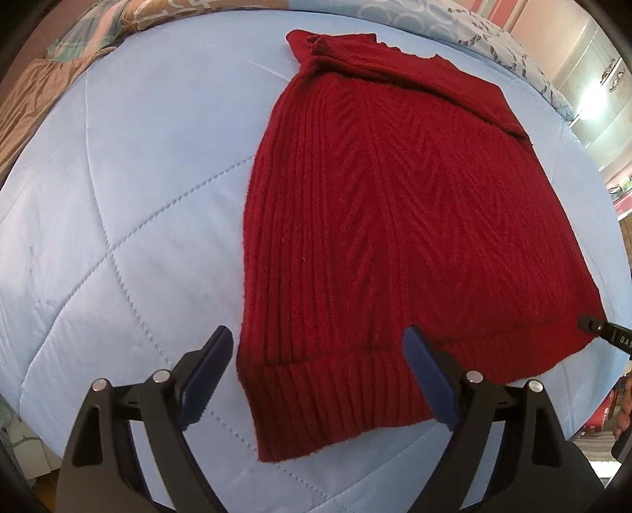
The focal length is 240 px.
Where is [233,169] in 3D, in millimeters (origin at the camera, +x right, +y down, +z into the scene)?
(-65, -71, 174)

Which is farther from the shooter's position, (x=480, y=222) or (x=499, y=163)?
(x=499, y=163)

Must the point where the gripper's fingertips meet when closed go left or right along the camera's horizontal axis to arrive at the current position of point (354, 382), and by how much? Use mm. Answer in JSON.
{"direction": "right", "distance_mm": 20}

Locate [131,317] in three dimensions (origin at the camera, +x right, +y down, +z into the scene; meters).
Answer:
(-0.122, 0.039, 0.124)

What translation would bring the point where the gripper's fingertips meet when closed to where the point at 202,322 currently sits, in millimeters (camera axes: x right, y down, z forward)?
(-69, 4, 3)

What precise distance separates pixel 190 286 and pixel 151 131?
0.18m

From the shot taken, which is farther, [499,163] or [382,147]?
[499,163]

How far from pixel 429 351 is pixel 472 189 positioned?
18.2cm

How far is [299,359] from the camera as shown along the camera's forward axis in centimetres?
11.7

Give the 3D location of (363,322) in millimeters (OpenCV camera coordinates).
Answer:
(26, 36, 133)

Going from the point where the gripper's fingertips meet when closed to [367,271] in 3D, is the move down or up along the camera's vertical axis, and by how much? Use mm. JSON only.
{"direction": "up", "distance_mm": 28}

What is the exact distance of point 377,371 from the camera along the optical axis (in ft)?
0.39

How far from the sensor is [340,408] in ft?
0.35

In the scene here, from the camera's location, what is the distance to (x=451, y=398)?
2.39 inches

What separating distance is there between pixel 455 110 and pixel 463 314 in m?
0.28

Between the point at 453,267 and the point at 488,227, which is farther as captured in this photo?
the point at 488,227

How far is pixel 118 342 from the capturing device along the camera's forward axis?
117 mm

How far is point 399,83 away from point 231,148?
23.5 centimetres

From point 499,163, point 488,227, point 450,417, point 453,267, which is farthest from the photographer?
point 499,163

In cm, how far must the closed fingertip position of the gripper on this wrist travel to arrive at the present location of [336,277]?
2.9

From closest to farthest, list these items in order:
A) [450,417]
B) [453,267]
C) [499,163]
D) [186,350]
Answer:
[450,417] → [186,350] → [453,267] → [499,163]

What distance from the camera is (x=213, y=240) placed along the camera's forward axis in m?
0.15

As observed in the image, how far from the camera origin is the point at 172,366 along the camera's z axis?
0.12m

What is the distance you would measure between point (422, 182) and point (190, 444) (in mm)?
259

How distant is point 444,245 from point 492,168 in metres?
0.16

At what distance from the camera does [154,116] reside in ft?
0.63

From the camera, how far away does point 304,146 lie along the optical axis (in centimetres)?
17.9
